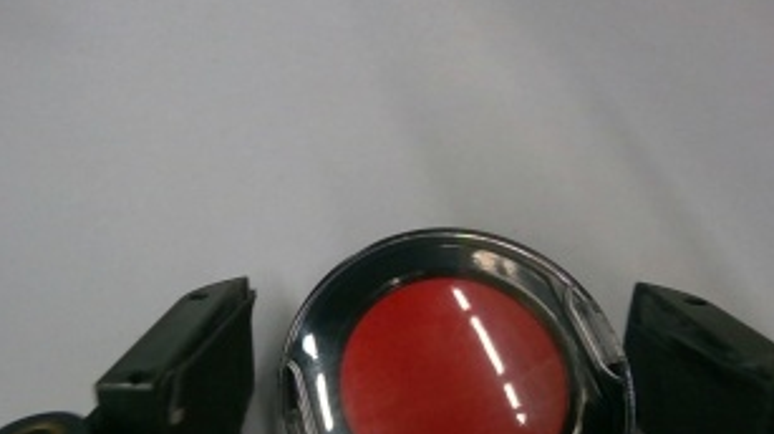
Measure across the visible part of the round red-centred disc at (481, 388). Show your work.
Actual size: about 3.9 cm
Edges: (341, 388), (568, 388)
Apparent size = 568 - 341 = 227 px
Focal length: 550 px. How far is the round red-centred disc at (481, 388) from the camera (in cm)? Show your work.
Depth = focal length * actual size / apparent size = 550 * 3.9 / 227 = 9.4 cm
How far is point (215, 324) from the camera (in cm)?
7.9
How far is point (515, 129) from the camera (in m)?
0.133
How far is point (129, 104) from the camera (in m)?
0.137
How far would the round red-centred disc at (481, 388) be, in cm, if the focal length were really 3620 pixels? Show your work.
Depth = focal length * actual size / apparent size = 3620 * 3.9 / 227 = 62.2 cm
